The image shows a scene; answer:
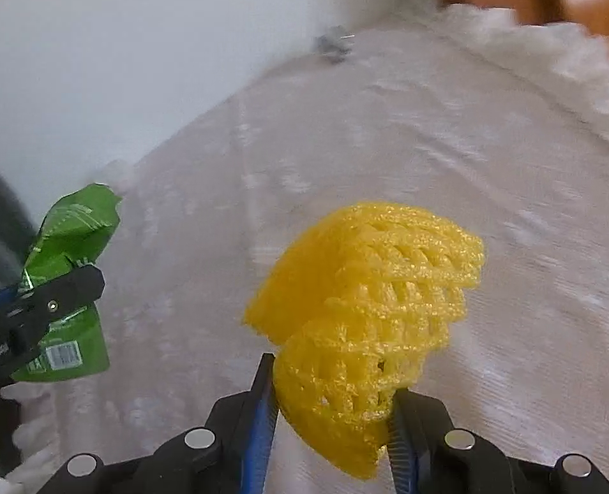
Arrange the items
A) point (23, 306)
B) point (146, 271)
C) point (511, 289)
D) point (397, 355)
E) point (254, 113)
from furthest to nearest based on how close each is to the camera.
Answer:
point (254, 113) → point (146, 271) → point (511, 289) → point (23, 306) → point (397, 355)

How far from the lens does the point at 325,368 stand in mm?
90

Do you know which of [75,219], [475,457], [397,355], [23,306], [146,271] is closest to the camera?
[475,457]

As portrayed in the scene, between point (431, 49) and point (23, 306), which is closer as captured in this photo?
point (23, 306)

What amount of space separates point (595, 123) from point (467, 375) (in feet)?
0.727

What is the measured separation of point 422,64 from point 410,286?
0.366 m

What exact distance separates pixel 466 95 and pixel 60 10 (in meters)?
0.500

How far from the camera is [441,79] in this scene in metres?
0.347

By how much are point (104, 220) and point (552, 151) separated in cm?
29.7

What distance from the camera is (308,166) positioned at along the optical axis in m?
0.353

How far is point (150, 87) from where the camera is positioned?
485mm

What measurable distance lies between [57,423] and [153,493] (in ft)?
1.250

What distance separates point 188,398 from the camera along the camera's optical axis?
27.2cm

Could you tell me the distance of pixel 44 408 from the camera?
13.41 inches

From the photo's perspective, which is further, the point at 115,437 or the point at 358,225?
the point at 115,437

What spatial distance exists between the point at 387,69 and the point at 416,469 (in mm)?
415

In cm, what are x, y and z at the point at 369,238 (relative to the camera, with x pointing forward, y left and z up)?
(9.8, -1.6, 0.2)

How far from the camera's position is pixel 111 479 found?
0.062 metres

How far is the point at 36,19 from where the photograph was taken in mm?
362

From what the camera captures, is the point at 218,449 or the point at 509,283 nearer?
the point at 218,449

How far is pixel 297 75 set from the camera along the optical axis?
0.476 meters

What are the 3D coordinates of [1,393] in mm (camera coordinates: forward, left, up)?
(358, 384, -175)

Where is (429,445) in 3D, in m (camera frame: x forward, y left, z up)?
(0.070, -0.026, -0.041)
